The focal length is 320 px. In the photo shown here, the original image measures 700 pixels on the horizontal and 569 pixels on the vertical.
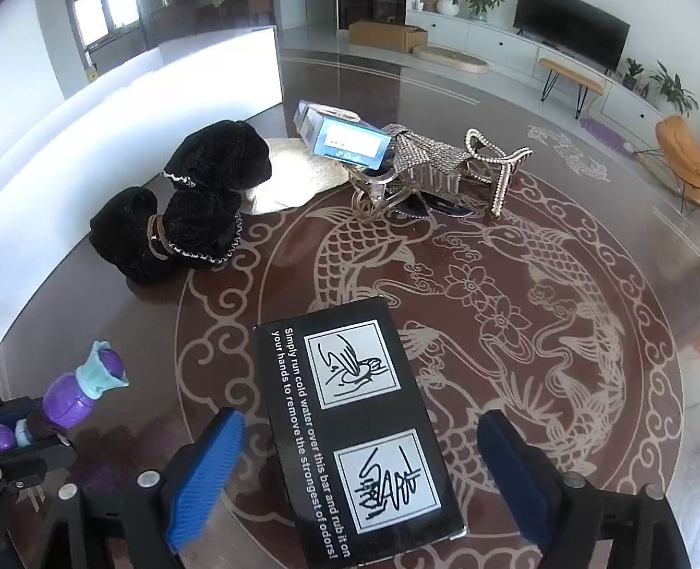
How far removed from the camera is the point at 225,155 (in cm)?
14.6

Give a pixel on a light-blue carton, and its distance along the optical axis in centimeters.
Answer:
[348,140], 15.8 centimeters

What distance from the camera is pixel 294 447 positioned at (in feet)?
0.32

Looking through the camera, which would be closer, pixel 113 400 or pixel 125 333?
pixel 113 400

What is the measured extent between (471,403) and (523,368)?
0.04 metres

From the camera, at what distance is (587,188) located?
244 mm

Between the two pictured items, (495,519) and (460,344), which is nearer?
(495,519)

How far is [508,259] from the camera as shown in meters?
0.19

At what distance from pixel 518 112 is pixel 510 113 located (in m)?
0.02

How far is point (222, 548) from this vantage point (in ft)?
0.32

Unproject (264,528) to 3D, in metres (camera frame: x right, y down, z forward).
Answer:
(-0.038, 0.102, 0.105)

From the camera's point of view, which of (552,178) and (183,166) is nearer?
(183,166)

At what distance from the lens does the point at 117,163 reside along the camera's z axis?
216 mm

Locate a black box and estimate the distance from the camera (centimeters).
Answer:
(353, 436), 9.9 centimeters

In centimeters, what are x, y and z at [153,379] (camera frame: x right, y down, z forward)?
(-10.7, 4.8, 14.5)

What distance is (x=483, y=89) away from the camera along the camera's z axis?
1.63 m

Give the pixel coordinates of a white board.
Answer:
[108,122]

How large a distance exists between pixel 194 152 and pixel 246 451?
146mm

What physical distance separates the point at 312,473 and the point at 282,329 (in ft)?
0.18

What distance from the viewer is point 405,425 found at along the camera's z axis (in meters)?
0.10
